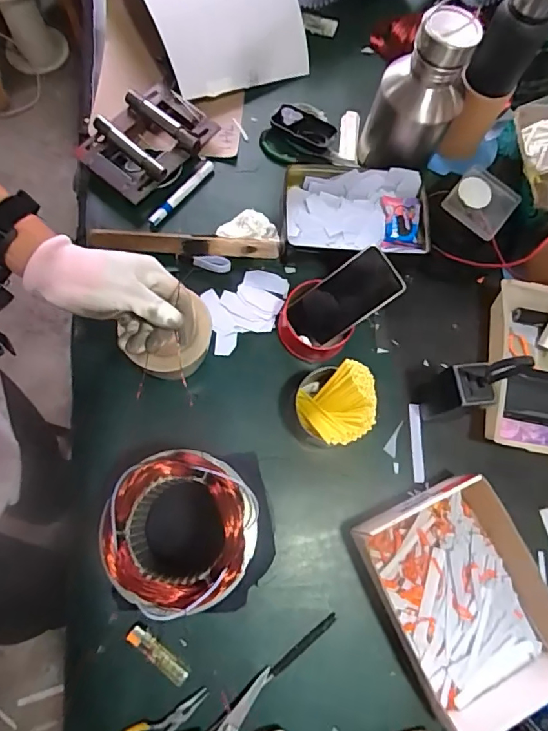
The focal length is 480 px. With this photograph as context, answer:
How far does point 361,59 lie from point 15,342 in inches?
46.58

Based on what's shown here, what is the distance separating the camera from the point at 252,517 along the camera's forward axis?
0.51 m

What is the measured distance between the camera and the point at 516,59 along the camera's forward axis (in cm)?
65.0

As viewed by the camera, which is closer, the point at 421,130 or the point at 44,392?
the point at 421,130

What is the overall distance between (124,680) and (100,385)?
37.2cm

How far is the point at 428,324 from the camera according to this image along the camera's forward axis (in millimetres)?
753

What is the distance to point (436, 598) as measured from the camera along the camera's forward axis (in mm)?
620

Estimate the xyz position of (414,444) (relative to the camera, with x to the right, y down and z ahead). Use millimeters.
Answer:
(201, 112, 696)

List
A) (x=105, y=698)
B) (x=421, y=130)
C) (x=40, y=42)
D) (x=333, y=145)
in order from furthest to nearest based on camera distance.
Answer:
(x=40, y=42) → (x=333, y=145) → (x=421, y=130) → (x=105, y=698)

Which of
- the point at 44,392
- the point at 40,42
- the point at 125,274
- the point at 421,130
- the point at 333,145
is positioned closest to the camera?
the point at 125,274

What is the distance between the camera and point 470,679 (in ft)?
2.00

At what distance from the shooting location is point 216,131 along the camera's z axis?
2.587ft

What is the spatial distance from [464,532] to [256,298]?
434 millimetres

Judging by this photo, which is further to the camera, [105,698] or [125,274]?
[105,698]

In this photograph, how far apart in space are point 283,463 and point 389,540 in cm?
17.1

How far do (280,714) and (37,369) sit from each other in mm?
1131

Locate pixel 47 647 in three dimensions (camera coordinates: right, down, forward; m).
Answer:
(-0.595, 0.737, 1.283)

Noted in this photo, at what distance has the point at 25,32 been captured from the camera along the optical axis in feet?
5.59

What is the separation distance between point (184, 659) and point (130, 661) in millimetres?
69

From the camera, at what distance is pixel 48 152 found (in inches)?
70.04

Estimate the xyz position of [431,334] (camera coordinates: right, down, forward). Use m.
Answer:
(0.245, -0.049, 0.750)

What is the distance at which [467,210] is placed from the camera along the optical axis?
0.77 m

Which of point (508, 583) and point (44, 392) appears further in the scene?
point (44, 392)
